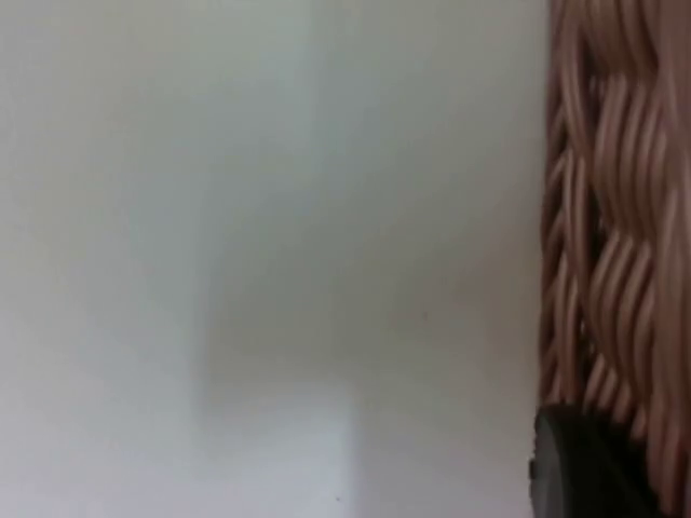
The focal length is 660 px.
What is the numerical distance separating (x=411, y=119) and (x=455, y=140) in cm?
1.0

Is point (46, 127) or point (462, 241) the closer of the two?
point (46, 127)

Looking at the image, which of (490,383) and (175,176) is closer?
(175,176)

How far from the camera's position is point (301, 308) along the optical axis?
13.4cm

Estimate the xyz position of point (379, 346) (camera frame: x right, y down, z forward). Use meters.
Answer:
(0.006, 0.016, 0.141)

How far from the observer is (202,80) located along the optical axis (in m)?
0.118

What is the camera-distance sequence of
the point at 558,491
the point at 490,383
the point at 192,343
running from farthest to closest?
the point at 490,383 > the point at 192,343 > the point at 558,491

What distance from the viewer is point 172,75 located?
4.59 inches

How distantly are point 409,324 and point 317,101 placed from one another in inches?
1.97

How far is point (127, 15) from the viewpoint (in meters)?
0.112

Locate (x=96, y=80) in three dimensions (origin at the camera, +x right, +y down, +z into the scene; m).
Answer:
(-0.043, -0.032, 0.113)

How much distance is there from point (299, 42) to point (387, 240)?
42mm

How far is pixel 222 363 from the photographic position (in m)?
0.131

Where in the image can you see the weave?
[615,216]

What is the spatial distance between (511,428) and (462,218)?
0.052 meters

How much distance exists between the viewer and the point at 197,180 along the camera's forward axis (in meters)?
0.122

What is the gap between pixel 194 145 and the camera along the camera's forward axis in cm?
12.0

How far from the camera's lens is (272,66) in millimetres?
121
